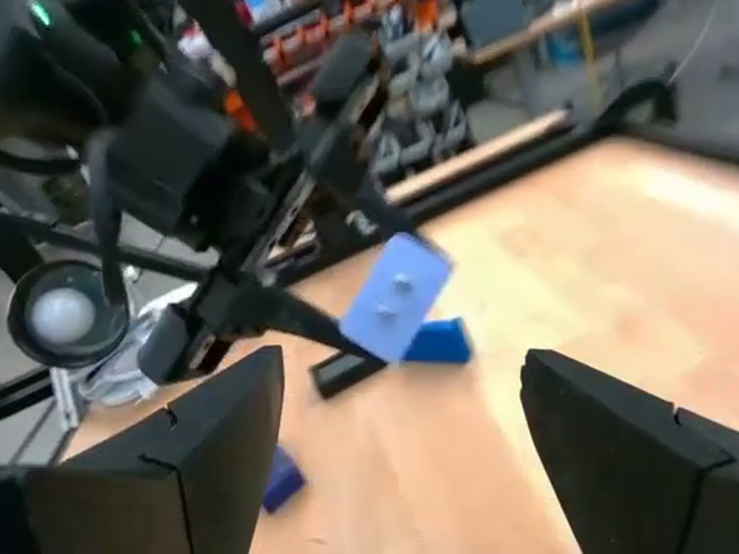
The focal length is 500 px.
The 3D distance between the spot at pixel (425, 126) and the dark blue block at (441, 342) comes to 194 cm.
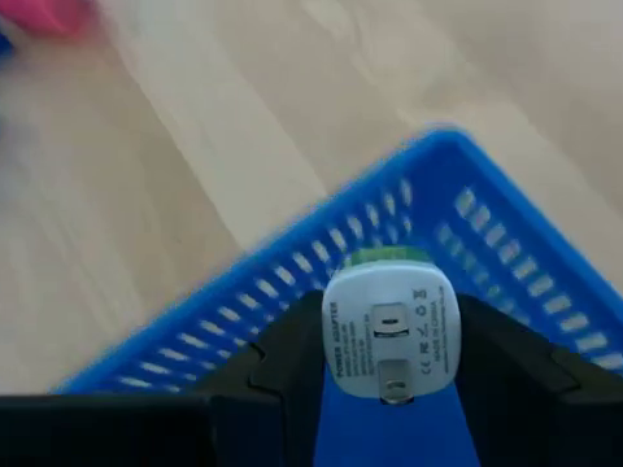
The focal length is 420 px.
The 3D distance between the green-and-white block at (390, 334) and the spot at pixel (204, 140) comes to 15 cm.
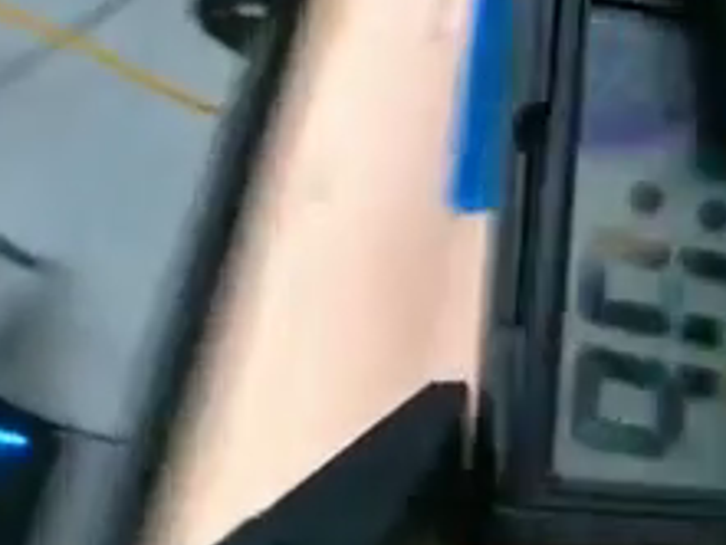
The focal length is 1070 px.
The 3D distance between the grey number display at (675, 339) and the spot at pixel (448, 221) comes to 33 cm.
